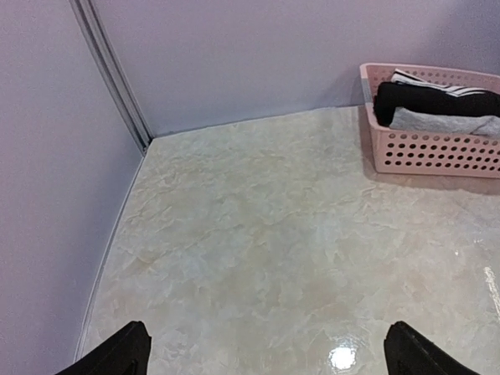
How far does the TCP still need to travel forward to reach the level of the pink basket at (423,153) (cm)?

26.3 cm

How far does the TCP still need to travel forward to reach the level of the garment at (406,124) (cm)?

24.3 cm

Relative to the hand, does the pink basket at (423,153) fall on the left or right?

right

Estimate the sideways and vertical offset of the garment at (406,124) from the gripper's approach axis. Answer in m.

right: 0.162 m, up: 0.038 m

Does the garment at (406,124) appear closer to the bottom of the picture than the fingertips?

no

